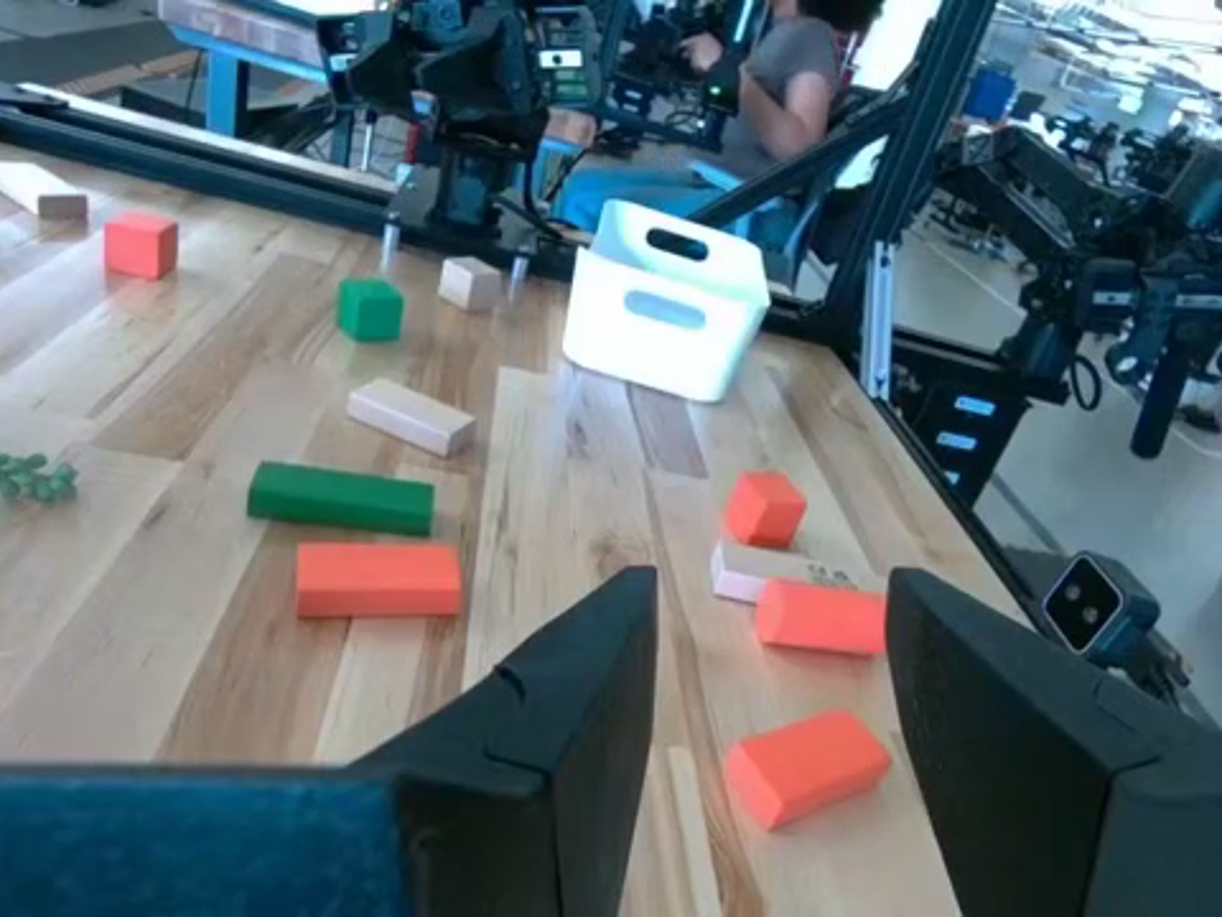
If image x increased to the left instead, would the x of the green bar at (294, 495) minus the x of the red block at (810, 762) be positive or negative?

positive

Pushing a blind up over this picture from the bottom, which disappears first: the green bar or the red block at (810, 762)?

the red block

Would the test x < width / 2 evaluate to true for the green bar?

yes

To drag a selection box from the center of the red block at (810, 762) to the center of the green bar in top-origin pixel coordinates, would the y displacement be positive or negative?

negative

